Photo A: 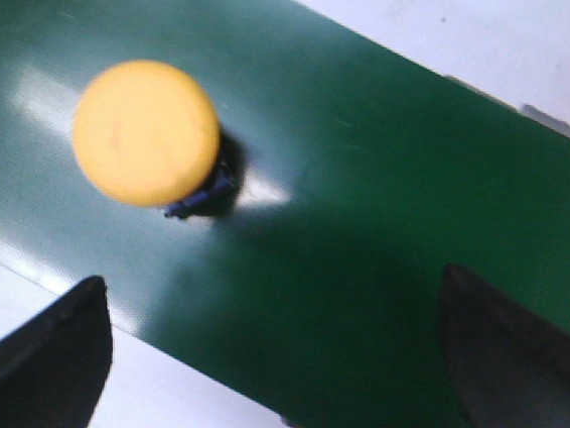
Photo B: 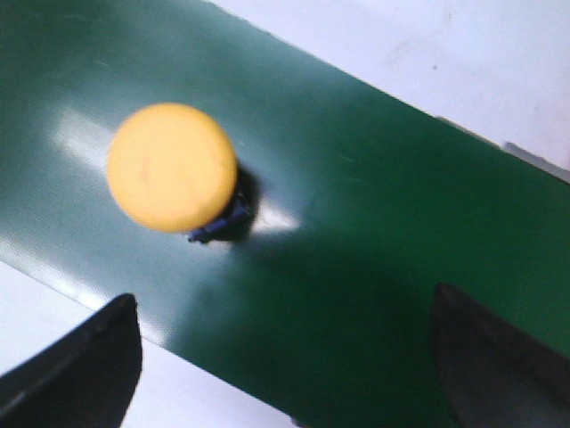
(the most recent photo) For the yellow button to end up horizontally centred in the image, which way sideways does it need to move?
Right
